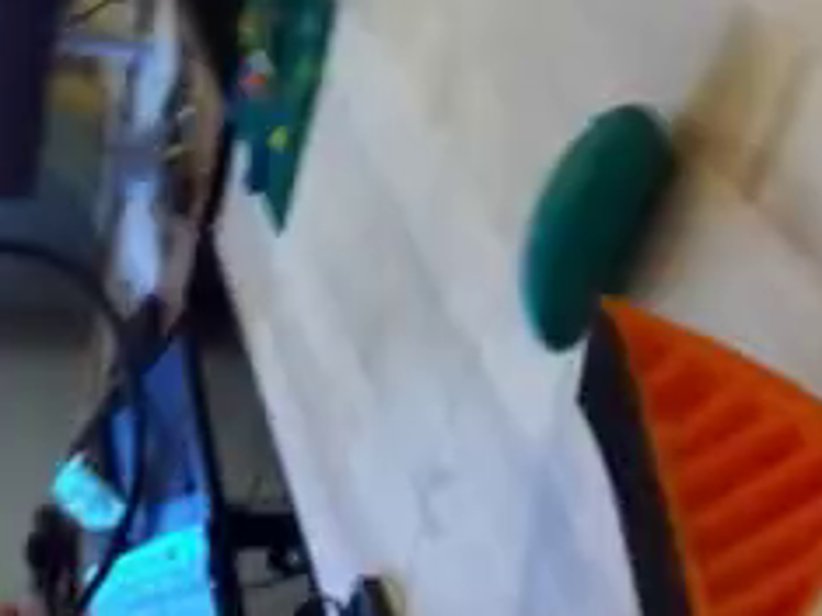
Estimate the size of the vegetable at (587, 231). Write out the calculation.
Physical size ≈ 8.4 cm
Opposite edges: (541, 342), (640, 106)
Apparent size = sqrt((640 - 541)^2 + (342 - 106)^2) = 256 px
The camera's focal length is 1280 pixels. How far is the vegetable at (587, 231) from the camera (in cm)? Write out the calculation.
Depth = focal length * physical size / apparent size = 1280 * 8.4 / 256 = 42.0 cm
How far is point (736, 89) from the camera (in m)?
0.381
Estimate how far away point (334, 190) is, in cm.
75.8
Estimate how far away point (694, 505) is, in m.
0.173
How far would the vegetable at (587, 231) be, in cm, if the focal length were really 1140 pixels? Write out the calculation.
Depth = focal length * physical size / apparent size = 1140 * 8.4 / 256 = 37.4 cm
